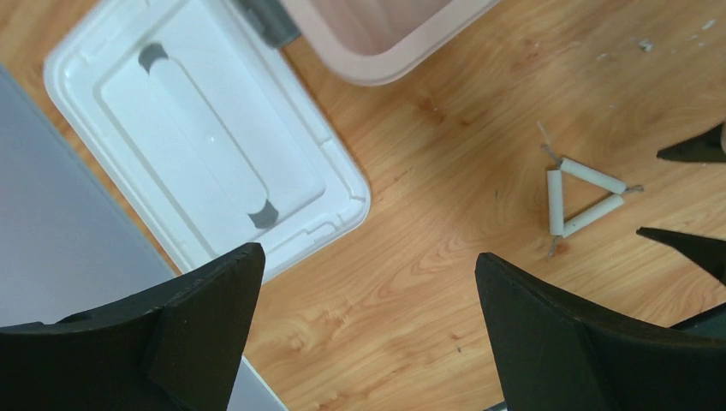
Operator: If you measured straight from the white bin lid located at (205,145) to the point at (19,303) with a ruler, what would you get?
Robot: 20.8 cm
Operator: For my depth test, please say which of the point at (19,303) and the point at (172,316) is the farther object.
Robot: the point at (19,303)
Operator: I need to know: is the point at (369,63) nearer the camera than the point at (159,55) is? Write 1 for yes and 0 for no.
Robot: 1
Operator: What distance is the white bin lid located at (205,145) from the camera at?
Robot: 36.1 cm
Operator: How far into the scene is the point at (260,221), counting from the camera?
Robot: 37.0 cm
